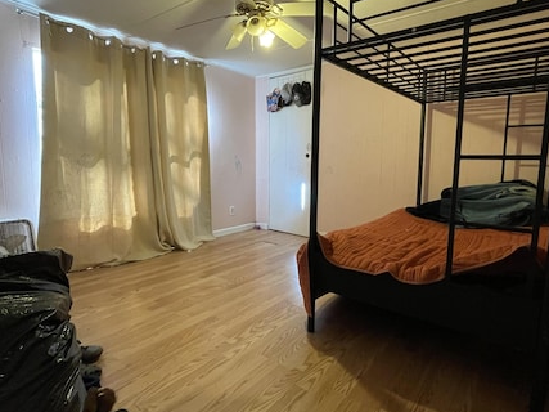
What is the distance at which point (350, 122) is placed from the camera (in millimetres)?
3646

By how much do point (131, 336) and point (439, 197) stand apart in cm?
281

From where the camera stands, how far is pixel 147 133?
3228 millimetres

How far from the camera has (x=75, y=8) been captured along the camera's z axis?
92.9 inches

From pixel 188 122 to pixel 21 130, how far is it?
1.57 metres

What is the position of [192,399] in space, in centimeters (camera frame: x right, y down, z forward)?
(-35, 82, 139)

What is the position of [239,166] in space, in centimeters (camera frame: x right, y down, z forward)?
(-49, -55, 445)

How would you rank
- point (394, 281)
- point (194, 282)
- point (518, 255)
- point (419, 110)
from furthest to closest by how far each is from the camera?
1. point (419, 110)
2. point (194, 282)
3. point (394, 281)
4. point (518, 255)

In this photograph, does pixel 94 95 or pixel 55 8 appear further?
pixel 94 95

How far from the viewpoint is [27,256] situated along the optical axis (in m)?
1.20

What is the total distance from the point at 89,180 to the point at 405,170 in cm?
304

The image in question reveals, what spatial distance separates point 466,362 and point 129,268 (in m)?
2.67

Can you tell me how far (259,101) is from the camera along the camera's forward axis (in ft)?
14.8

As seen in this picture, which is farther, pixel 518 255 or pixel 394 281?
pixel 394 281

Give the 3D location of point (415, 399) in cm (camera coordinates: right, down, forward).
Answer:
(59, 81, 141)

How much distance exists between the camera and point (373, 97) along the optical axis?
3.44 m

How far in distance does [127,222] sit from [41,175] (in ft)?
2.79

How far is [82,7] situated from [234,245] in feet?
8.72

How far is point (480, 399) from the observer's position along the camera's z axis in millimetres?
1407

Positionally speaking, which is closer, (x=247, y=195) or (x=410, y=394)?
(x=410, y=394)

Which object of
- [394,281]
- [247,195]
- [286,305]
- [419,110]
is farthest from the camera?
[247,195]

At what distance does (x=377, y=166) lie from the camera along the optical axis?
3.49 metres

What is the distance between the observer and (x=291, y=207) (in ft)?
14.3
